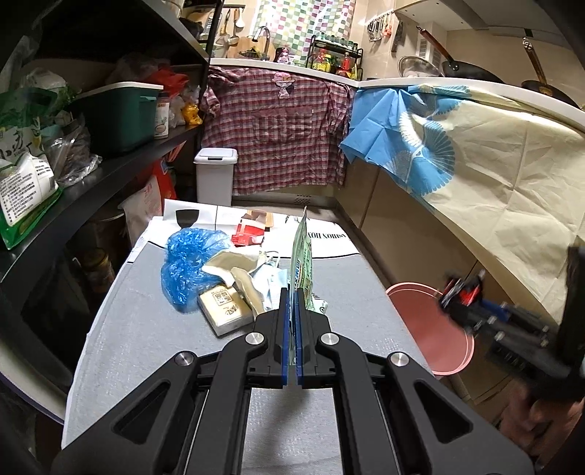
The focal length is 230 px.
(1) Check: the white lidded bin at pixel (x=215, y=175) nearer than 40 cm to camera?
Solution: no
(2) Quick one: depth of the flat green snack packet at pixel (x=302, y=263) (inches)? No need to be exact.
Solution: It's roughly 5 in from the lens.
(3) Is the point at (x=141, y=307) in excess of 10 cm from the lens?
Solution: yes
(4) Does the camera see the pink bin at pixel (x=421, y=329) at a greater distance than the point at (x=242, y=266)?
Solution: yes
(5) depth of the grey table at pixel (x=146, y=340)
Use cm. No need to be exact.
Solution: It's 22 cm away.
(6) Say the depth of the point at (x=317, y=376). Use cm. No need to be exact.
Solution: It's roughly 7 cm from the lens.
